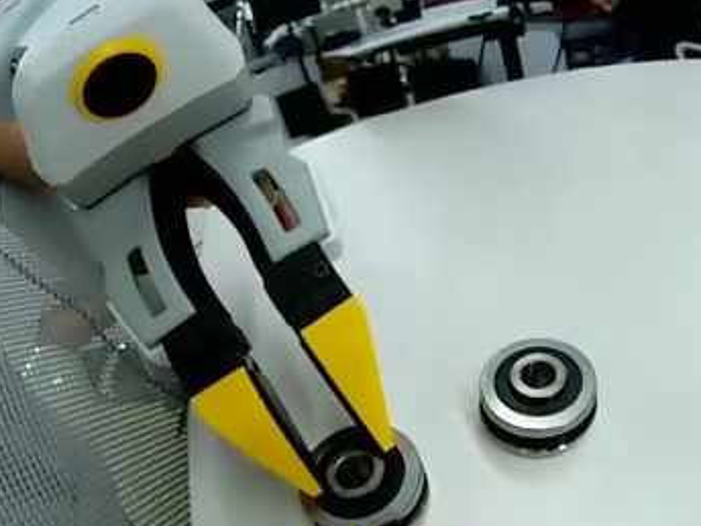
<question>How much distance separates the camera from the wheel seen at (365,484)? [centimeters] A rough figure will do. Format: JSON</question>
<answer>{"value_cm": 12}</answer>
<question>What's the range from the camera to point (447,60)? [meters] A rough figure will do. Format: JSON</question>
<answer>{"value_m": 2.44}</answer>
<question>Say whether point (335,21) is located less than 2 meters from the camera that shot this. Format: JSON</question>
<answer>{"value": false}</answer>
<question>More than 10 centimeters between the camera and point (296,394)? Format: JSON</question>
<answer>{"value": true}</answer>
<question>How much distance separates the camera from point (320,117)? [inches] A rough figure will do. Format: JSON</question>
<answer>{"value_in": 142}</answer>
